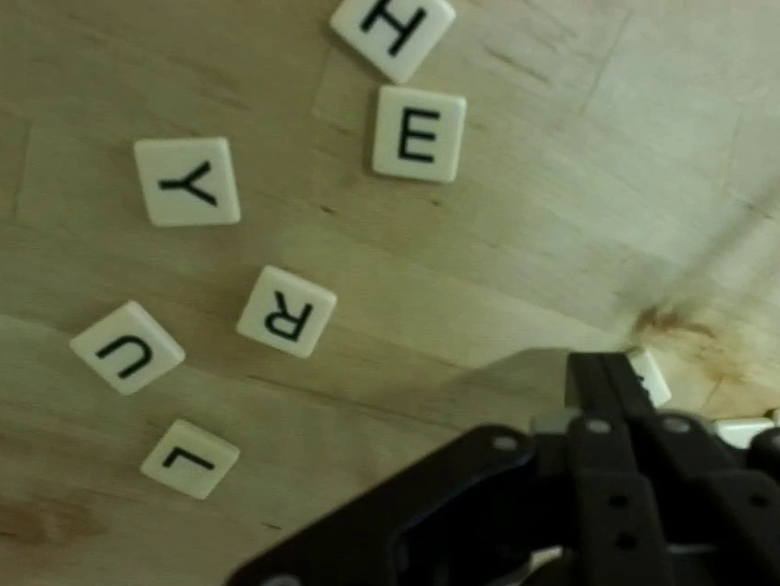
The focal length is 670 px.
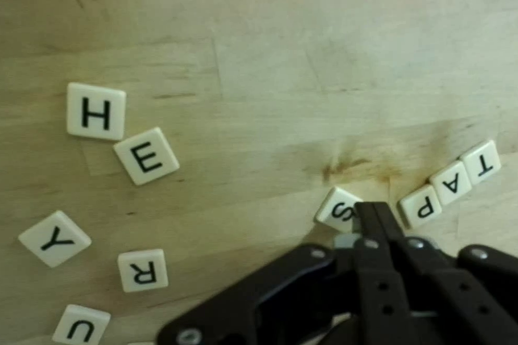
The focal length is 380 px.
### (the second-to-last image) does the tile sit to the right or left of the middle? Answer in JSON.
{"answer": "left"}

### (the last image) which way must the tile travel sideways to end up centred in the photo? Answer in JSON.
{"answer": "right"}

